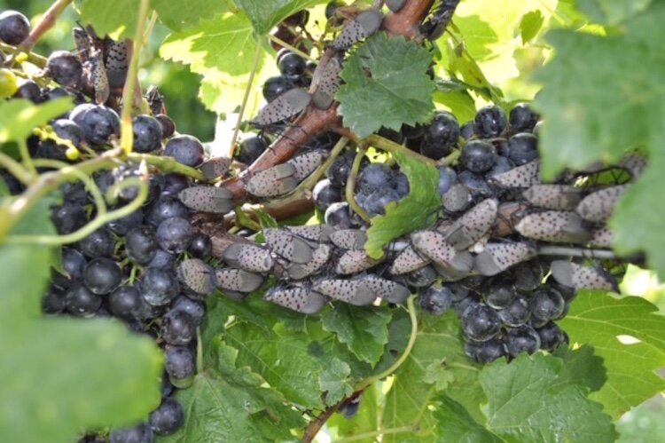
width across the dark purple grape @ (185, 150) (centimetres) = 1.4
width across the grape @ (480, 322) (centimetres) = 1.4
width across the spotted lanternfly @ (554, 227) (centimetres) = 1.0
